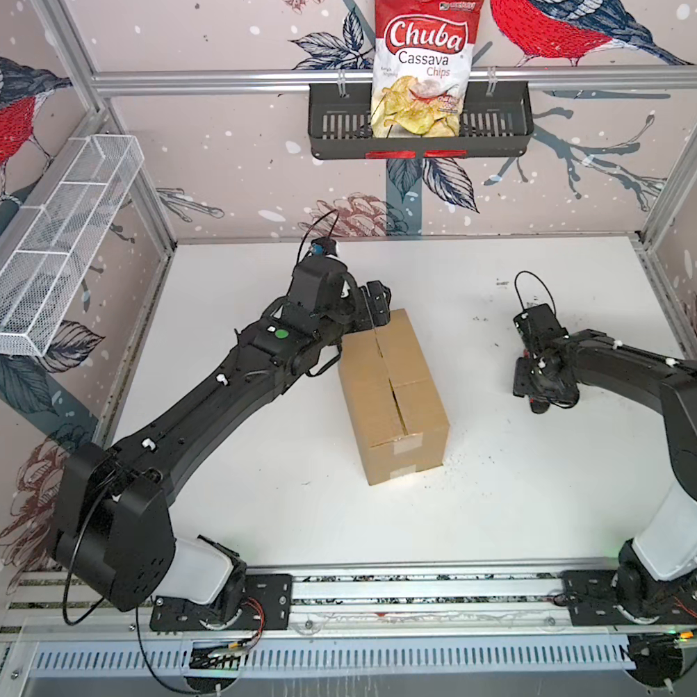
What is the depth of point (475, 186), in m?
1.179
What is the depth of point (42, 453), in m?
0.833
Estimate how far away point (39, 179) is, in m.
0.830
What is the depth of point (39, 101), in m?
0.847
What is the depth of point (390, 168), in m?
1.140
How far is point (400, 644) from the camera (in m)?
0.719
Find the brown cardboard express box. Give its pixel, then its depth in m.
(401, 420), 0.763 m
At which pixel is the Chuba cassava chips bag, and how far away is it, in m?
(423, 39), 0.844 m
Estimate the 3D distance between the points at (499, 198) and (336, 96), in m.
0.477
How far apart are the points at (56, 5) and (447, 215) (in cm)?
86.5
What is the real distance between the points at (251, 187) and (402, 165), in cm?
35.4
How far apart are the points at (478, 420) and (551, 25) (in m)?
0.730
